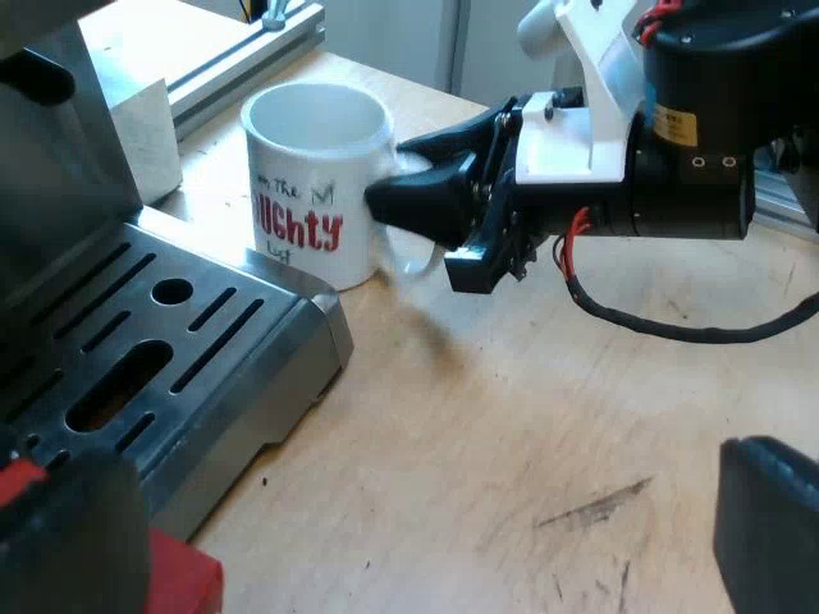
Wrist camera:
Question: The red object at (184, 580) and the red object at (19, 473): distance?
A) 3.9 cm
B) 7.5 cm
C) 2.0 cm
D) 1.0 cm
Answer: A) 3.9 cm

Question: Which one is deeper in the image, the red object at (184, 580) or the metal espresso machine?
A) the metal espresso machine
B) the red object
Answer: A) the metal espresso machine

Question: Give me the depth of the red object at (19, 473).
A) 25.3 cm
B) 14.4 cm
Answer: B) 14.4 cm

